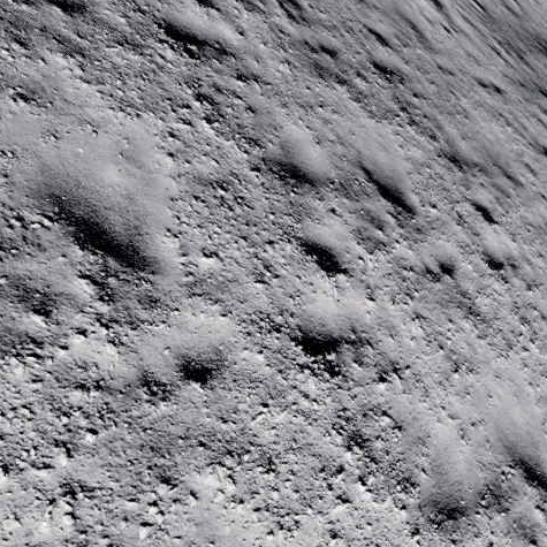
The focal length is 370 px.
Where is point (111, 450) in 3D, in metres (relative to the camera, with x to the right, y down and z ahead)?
(-1.17, 1.27, 2.56)

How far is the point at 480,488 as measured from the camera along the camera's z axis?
14.1 ft

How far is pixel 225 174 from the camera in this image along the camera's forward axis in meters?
4.07

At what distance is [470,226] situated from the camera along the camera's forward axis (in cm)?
640

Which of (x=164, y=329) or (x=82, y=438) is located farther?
(x=164, y=329)

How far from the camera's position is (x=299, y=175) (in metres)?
4.71

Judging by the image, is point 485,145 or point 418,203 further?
point 485,145

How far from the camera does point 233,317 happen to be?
3459mm

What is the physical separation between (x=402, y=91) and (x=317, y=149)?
325cm

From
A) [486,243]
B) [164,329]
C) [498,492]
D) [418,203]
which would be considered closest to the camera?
[164,329]

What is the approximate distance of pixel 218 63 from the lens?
476 cm

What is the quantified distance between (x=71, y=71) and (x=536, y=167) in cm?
979

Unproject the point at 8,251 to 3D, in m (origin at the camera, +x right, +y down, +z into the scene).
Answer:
(-2.01, -0.16, 2.69)

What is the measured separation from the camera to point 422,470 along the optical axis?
3933 mm

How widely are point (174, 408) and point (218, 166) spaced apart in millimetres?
2555

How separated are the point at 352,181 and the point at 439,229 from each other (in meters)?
1.72

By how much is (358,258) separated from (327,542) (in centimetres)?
298

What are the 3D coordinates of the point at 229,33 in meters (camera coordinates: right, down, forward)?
(-0.62, -3.32, 5.14)

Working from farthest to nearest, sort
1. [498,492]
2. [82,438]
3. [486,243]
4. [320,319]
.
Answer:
[486,243] → [498,492] → [320,319] → [82,438]

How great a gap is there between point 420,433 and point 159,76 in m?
4.94

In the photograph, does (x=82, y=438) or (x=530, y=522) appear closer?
(x=82, y=438)

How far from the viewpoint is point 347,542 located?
3.22 m

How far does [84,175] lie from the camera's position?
322cm
